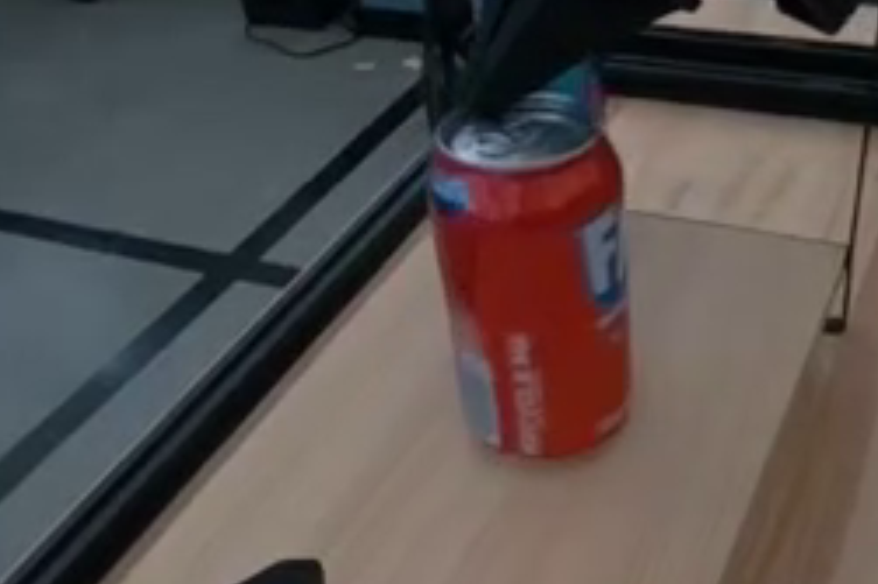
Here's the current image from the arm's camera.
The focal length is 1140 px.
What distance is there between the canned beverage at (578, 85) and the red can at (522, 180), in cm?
5.2
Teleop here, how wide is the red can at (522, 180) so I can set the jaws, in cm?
6.1
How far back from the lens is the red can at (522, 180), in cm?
35.9
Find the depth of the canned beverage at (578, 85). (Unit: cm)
38.8
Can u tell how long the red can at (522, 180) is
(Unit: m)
0.126
